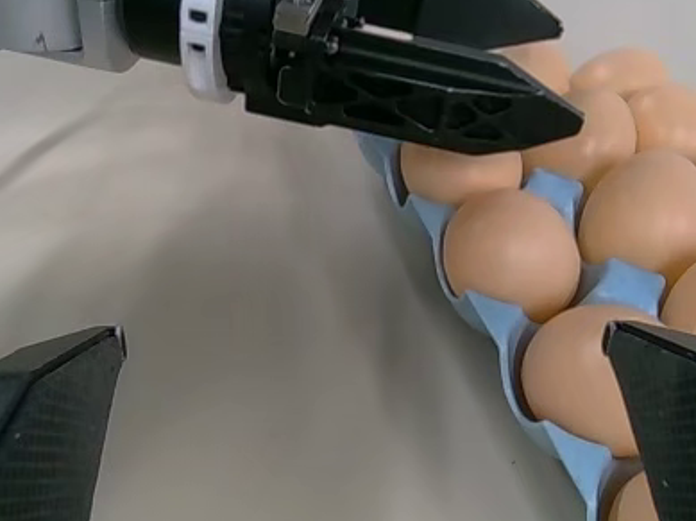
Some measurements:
camera proximity the surface at (435, 85) vs the surface at (25, 367)	surface at (25, 367)
real distance the surface at (546, 131) to the surface at (247, 174) (mm)	145
the surface at (247, 174) camera distance (mm)	306
the surface at (637, 326) depth estimate (mm)	101
distance from camera to the surface at (546, 131) (mm)	201
the surface at (505, 221) z-depth (mm)	209
the surface at (25, 364) range from camera (mm)	80
